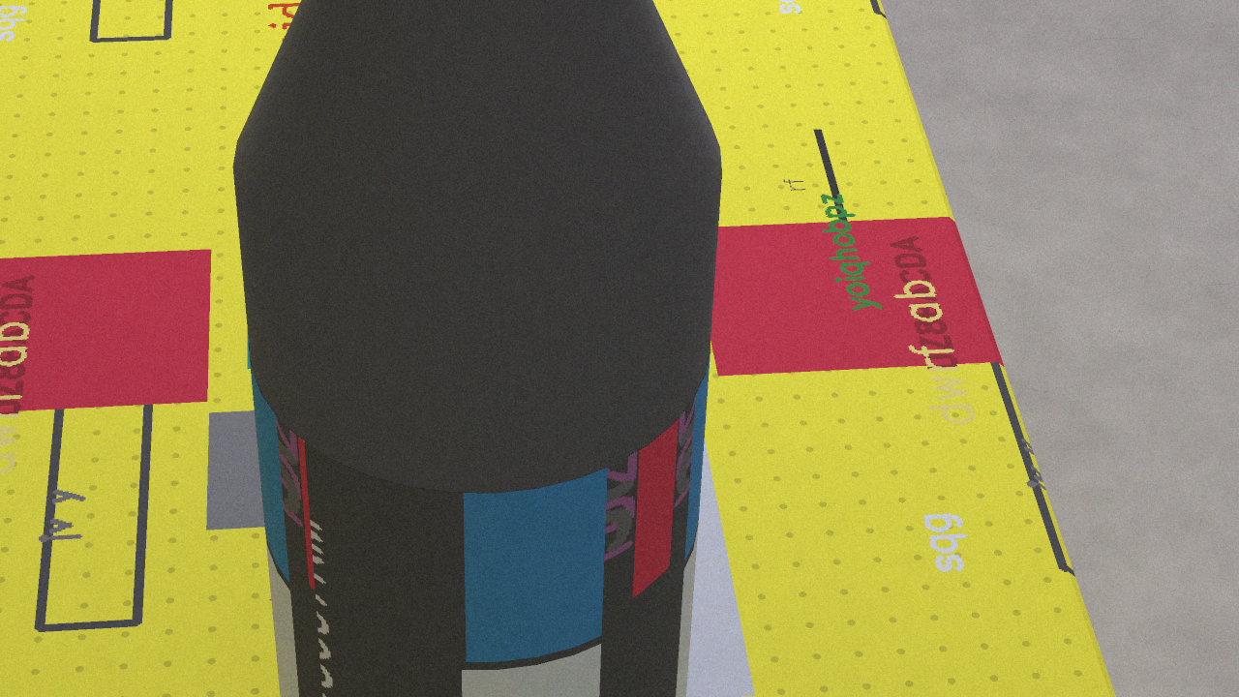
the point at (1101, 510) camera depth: 155.2 centimetres
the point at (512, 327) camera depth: 36.3 centimetres
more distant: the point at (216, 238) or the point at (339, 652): the point at (216, 238)
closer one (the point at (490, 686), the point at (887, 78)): the point at (490, 686)
